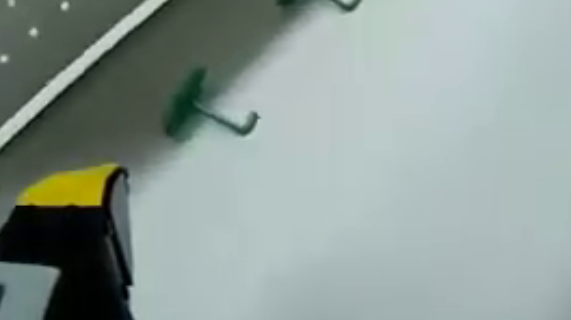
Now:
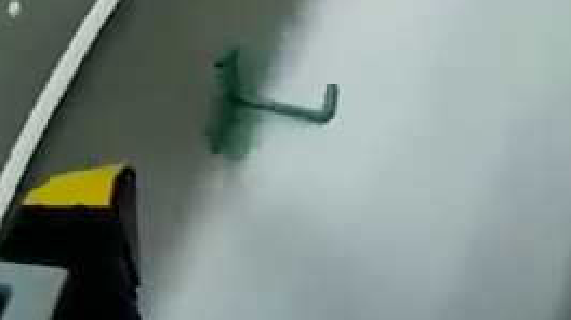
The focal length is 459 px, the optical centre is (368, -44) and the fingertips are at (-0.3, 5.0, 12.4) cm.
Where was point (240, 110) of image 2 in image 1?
[191, 112]
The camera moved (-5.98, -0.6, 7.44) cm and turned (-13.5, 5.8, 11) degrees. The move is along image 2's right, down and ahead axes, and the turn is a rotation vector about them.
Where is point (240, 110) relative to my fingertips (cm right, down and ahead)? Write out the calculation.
Same point in image 1: (191, 112)
Lens distortion: too large to triangulate
Depth ≈ 16.6 cm
Right of the camera ≈ -4.9 cm
Down from the camera ≈ 6.0 cm
Offset = (right, down, depth) − fingertips = (-4.9, 6.0, 16.6) − (-0.3, 5.0, 12.4) = (-4.6, 1.0, 4.2) cm
Would closing now pinch that exact spot? no
